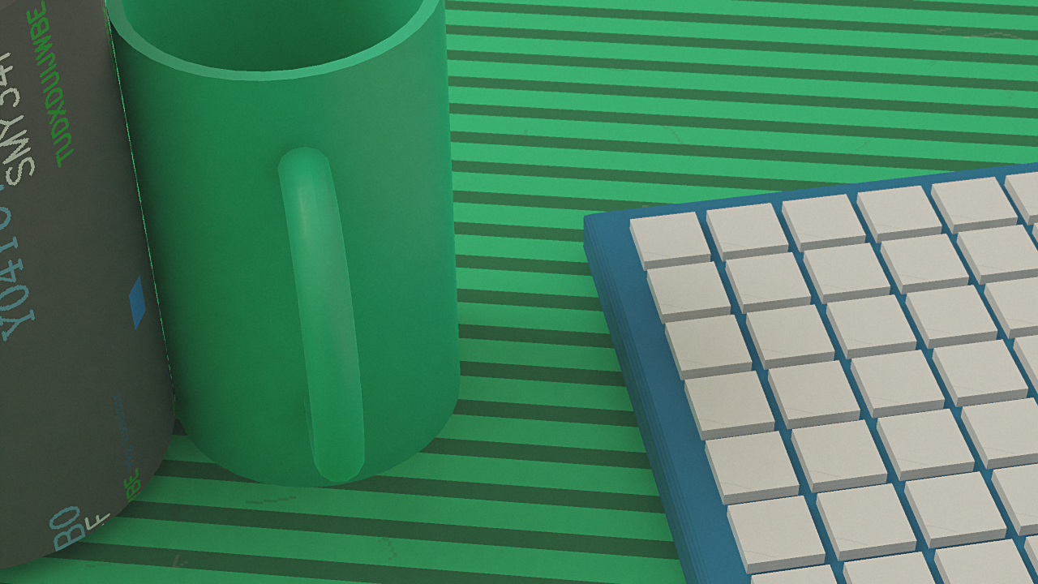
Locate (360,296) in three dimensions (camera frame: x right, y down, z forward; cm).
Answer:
(-3.2, 0.1, 39.7)

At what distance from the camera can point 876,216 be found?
0.471m

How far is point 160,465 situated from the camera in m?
0.435

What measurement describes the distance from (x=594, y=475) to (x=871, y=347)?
0.068 metres

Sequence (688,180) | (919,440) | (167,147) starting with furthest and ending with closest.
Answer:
(688,180), (919,440), (167,147)

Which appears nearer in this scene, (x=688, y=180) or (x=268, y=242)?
(x=268, y=242)

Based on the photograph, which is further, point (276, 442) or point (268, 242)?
point (276, 442)

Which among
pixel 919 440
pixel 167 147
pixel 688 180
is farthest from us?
pixel 688 180

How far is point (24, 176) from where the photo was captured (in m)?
0.352

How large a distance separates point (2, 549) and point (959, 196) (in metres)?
0.239

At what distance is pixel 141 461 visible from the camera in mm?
417

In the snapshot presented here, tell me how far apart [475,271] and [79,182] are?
0.139m

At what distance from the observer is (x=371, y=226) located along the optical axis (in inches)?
15.26

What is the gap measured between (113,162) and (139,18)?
35 millimetres

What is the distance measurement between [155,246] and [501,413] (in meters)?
0.090

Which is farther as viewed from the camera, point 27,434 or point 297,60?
point 297,60

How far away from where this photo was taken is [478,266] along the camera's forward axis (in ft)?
1.592

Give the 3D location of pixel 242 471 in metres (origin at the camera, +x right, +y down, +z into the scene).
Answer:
(-0.061, 0.040, 0.431)

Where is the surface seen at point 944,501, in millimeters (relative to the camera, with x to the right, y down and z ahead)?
(87, 43, 401)

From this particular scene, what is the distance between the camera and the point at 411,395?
424 mm

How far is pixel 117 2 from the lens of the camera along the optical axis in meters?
0.378

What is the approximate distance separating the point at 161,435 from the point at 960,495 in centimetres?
17.1

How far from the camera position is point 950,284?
455mm
